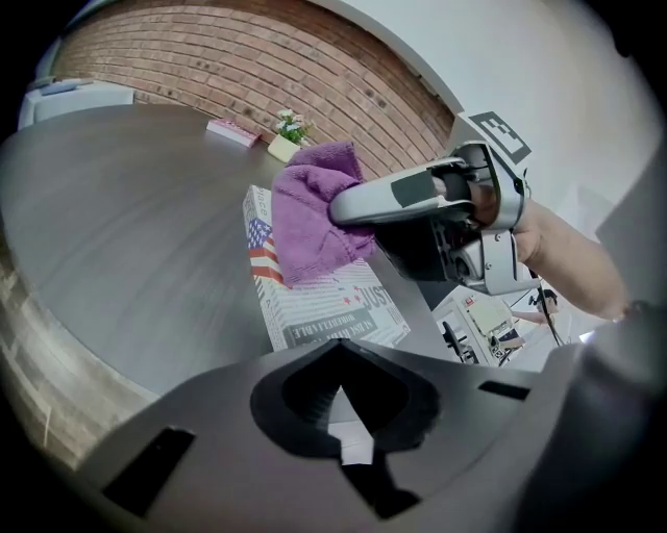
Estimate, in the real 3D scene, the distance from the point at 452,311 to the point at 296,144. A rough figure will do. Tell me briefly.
Estimated: 148cm.
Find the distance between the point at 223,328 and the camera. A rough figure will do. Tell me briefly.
Somewhere near 10cm.
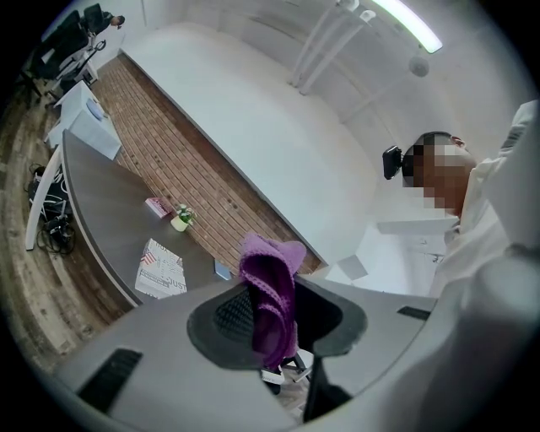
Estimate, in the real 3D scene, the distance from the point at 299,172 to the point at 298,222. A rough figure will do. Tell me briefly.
Estimated: 47cm.
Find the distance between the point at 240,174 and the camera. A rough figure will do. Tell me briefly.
Somewhere near 105cm.
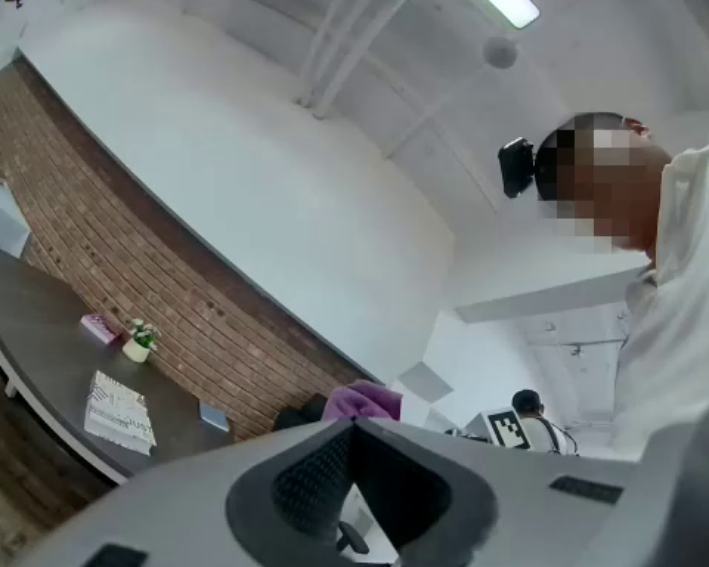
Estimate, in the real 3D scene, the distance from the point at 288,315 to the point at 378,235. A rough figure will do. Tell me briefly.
Estimated: 86cm.
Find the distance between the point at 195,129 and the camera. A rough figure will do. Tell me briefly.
Somewhere near 112cm.
